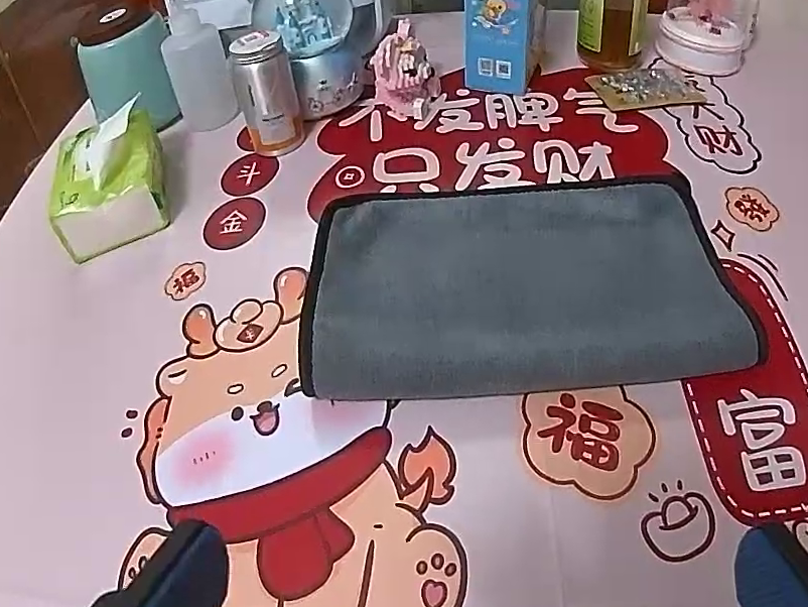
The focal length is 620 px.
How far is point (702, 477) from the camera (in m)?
0.347
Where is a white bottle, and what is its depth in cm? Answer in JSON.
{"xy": [198, 68], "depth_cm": 52.3}
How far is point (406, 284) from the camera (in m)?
0.421
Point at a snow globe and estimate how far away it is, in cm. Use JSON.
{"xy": [312, 37], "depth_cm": 52.4}
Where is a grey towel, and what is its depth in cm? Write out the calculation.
Position in the image: (529, 294)
Edge pixels: (302, 304), (731, 278)
Apparent span = √((731 − 302)² + (304 − 278)²) = 430 px
True span ≈ 29.6 cm
Depth = focal length × true span / apparent span = 620 × 29.6 / 430 = 42.7 cm
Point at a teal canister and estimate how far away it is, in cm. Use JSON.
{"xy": [128, 65], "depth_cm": 51.0}
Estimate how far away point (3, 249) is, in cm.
49.3
